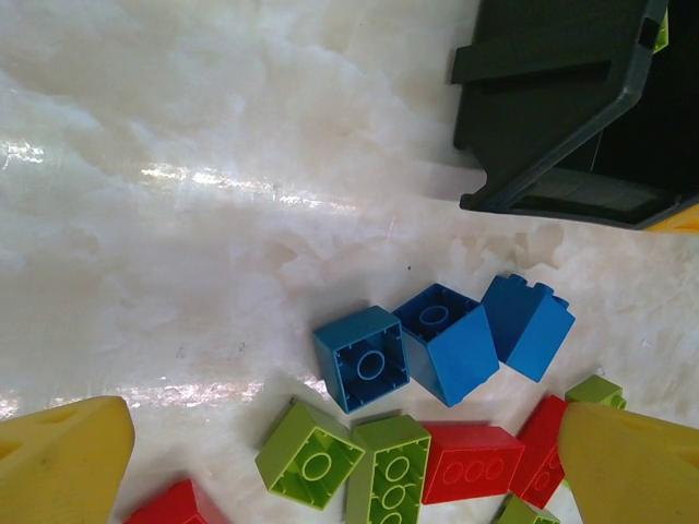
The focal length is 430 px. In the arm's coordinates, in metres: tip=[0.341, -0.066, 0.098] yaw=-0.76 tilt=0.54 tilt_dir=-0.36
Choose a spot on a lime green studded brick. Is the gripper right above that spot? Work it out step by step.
Lime green studded brick: at (307, 459)
Where the gripper would land: (239, 305)
Gap right in the image ≈ 0.019 m
Gap up in the image ≈ -0.063 m
Image right, in the arm's axes = (cos(yaw), sin(yaw)) = (cos(-0.76), sin(-0.76)) = (0.725, -0.689)
Image up, in the arm's axes = (-sin(yaw), cos(yaw)) = (0.689, 0.725)
Move = gap right × image right + gap up × image up = 0.019 × (0.725, -0.689) + (-0.063) × (0.689, 0.725) = (-0.030, -0.059) m
New position = tip + move = (0.341, -0.066) + (-0.030, -0.059) = (0.311, -0.125) m
Length of the move = √((-0.030)² + (-0.059)²) = 0.066 m
Lined up (within 0.02 m)? 0.066 ≥ 0.02, so no
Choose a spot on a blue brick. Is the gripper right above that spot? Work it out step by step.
Blue brick: at (360, 348)
Where the gripper would land: (239, 305)
Gap right in the image ≈ 0.044 m
Gap up in the image ≈ -0.020 m
Image right, in the arm's axes = (cos(yaw), sin(yaw)) = (cos(-0.76), sin(-0.76)) = (0.725, -0.689)
Image up, in the arm's axes = (-sin(yaw), cos(yaw)) = (0.689, 0.725)
Move = gap right × image right + gap up × image up = 0.044 × (0.725, -0.689) + (-0.020) × (0.689, 0.725) = (0.018, -0.045) m
New position = tip + move = (0.341, -0.066) + (0.018, -0.045) = (0.359, -0.111) m
Length of the move = √(0.018² + (-0.045)²) = 0.048 m
Lined up (within 0.02 m)? 0.048 ≥ 0.02, so no
